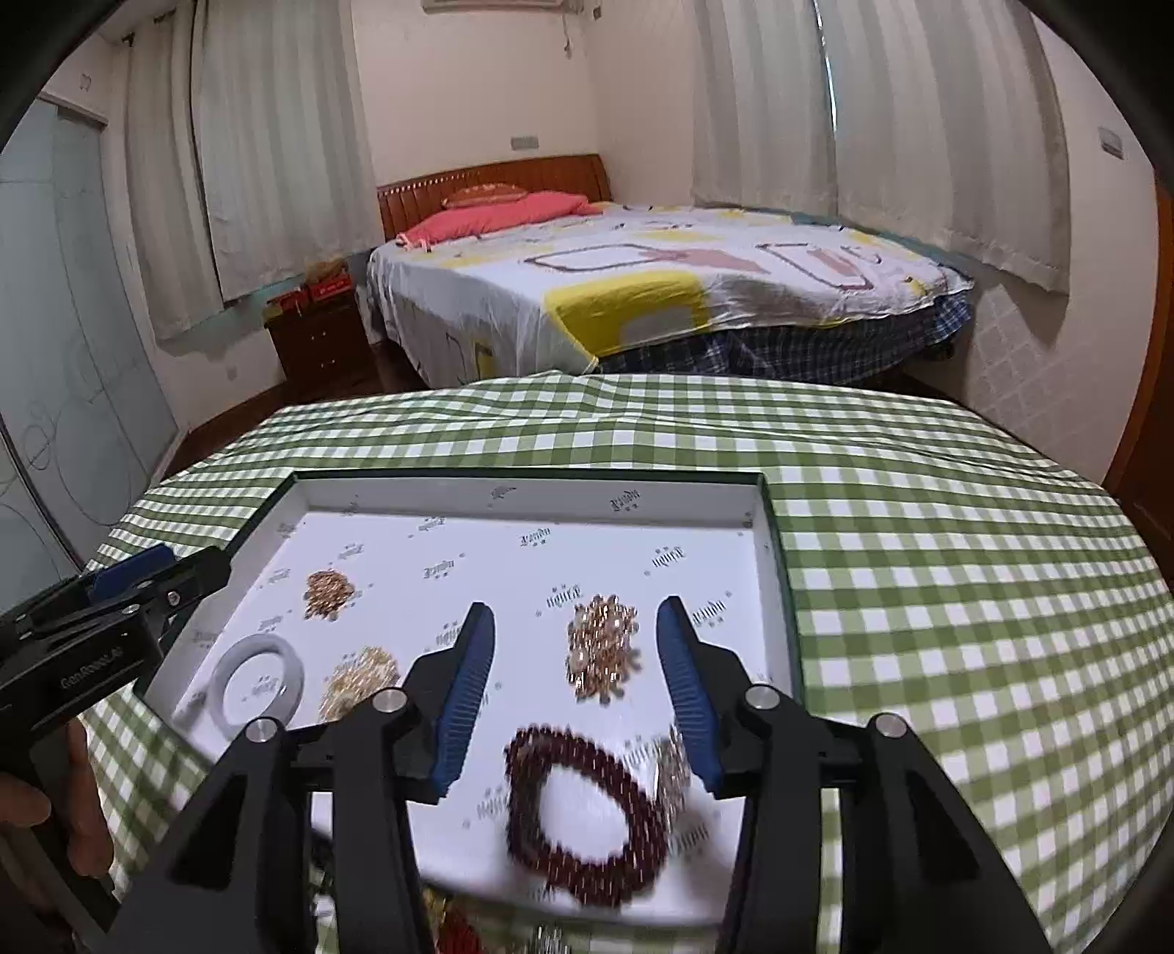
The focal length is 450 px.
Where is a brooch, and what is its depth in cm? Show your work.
Location: (604, 646)
Edges: (566, 651), (635, 647)
Size in pixels = sqrt((635 - 566)^2 + (651 - 647)^2) = 69 px
Physical size: about 3.2 cm
Depth = focal length * physical size / size in pixels = 450 * 3.2 / 69 = 20.9 cm
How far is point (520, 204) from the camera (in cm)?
178.2
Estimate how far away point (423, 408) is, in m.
0.423
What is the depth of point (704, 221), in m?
1.209
